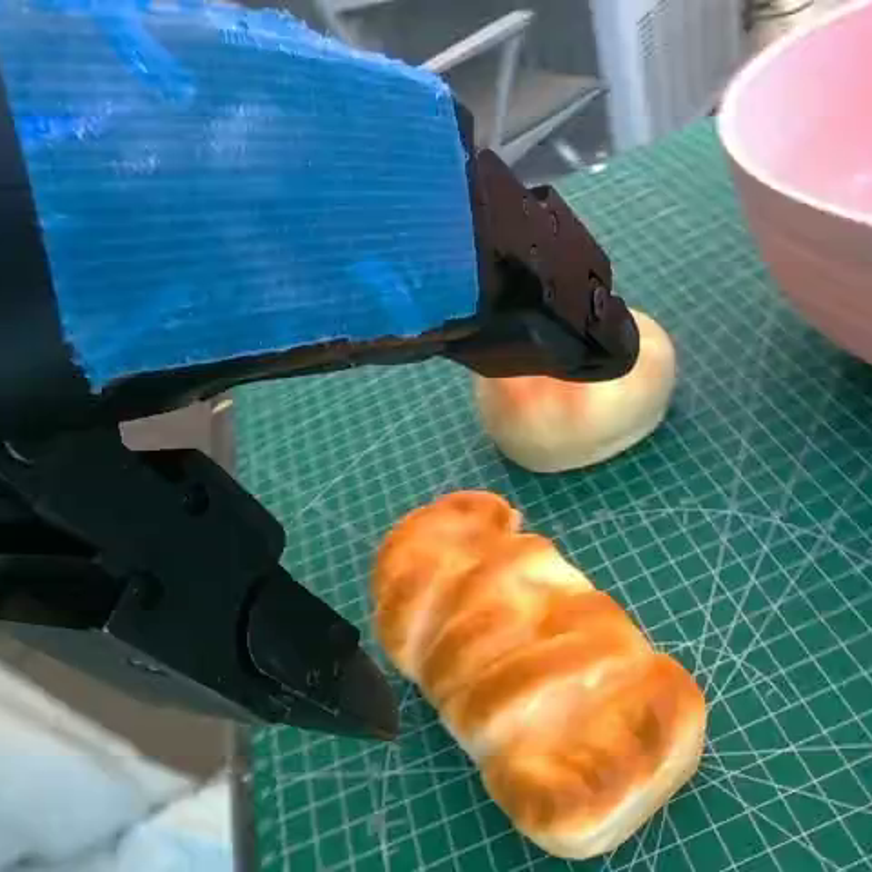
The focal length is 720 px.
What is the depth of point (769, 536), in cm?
23.6
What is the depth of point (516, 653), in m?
0.185
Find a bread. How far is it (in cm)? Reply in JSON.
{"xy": [578, 722], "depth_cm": 17.3}
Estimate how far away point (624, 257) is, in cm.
37.4
